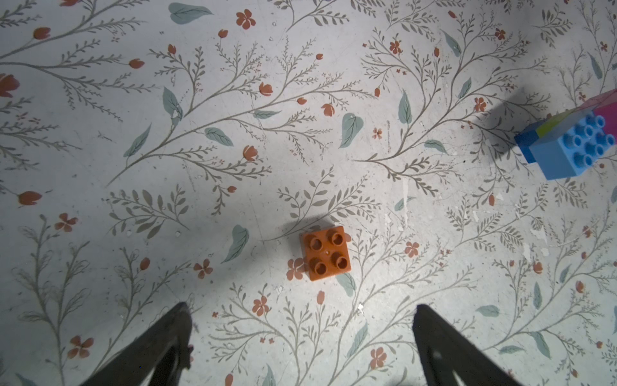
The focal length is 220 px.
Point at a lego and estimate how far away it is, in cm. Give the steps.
Location: (324, 244)
Endpoints: (306, 258), (347, 248)
Span in the image = sqrt((347 - 306)^2 + (258 - 248)^2) = 42 px
True span: about 3.1 cm
Distance = focal length * true span / span in the image = 220 * 3.1 / 42 = 16.2 cm
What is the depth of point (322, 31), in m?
0.199
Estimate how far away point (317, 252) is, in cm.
15.6
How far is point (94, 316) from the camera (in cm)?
14.1
